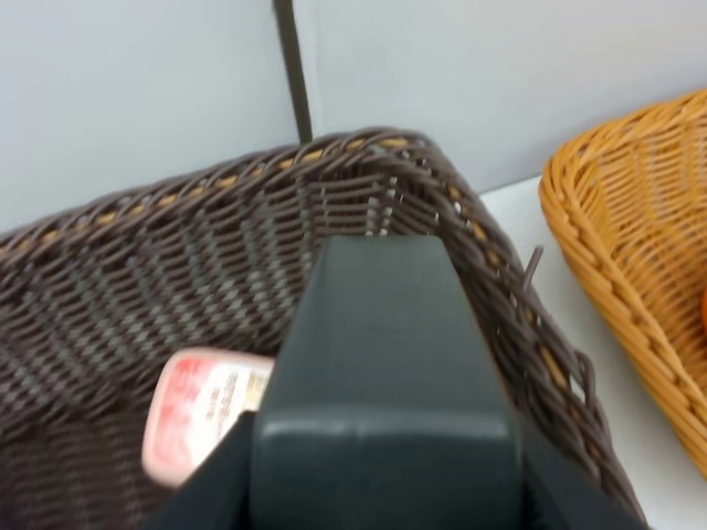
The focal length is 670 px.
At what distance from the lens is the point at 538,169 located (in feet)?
1.202

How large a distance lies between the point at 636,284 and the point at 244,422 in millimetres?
242

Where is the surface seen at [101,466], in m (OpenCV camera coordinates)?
(-0.109, 0.083, 0.284)

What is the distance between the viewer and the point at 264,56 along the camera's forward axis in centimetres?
27.0

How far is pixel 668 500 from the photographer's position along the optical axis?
0.848 ft

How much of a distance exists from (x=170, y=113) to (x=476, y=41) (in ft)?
0.435

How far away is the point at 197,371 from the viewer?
265 millimetres

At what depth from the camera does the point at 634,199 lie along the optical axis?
306 millimetres

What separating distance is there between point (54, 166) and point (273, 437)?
0.239 meters

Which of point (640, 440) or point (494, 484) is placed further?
point (640, 440)

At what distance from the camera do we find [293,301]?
304 mm

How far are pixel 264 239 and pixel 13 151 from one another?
0.105 m

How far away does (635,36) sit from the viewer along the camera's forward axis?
0.315m

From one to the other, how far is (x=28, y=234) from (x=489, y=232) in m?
0.168

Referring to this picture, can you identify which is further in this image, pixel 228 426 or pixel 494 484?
pixel 228 426

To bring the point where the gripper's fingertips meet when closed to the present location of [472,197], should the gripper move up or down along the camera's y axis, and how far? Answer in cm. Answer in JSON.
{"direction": "up", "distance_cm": 5.5}

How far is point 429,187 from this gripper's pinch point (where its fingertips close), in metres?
0.137

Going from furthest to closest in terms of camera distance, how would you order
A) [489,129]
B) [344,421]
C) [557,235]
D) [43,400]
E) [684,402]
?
[489,129] → [43,400] → [557,235] → [684,402] → [344,421]

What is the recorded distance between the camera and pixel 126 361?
0.294 m

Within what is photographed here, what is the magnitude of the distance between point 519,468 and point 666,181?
0.839ft

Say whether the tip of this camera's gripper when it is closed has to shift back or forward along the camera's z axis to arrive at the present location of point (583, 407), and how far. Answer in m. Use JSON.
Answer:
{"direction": "forward", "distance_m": 0.067}

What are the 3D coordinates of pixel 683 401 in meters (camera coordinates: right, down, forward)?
(0.112, 0.046, 0.233)

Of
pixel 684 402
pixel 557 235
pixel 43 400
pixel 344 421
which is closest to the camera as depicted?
pixel 344 421

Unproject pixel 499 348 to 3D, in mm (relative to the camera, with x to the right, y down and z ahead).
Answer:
(46, 26, 221)

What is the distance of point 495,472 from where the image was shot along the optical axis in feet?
0.281

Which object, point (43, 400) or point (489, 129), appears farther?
point (489, 129)

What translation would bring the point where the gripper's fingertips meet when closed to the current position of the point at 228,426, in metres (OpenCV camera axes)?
(-0.053, 0.029, 0.128)
